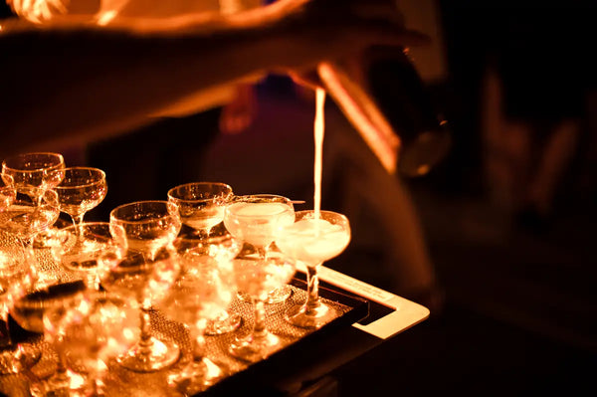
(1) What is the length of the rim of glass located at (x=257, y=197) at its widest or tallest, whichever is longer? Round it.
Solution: It comes to about 0.1 m.
